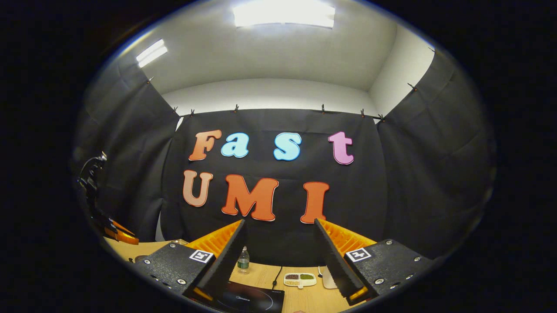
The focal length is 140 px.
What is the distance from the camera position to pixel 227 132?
911 millimetres

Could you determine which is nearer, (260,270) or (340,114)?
(260,270)

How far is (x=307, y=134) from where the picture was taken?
80.1 centimetres

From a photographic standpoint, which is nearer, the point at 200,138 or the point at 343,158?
the point at 343,158

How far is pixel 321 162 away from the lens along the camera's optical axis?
73.1 centimetres

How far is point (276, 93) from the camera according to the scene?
1.766 m

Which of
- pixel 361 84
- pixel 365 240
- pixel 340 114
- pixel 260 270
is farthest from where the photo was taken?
pixel 361 84

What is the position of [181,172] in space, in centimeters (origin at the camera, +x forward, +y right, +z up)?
(91.1, -71.2, -2.4)

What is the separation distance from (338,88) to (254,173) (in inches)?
81.99

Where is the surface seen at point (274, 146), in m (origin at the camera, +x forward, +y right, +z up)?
(0.807, -0.007, 0.155)

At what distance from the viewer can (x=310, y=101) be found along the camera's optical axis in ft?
5.586

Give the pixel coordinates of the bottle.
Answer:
(243, 260)

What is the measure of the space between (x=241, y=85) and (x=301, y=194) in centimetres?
211.3

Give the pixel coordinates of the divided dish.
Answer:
(299, 279)

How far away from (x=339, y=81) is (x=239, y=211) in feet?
8.167

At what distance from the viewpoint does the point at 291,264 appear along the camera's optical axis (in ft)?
2.010

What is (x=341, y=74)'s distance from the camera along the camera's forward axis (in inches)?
63.15

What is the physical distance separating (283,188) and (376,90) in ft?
7.439

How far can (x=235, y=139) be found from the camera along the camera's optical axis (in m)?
0.886
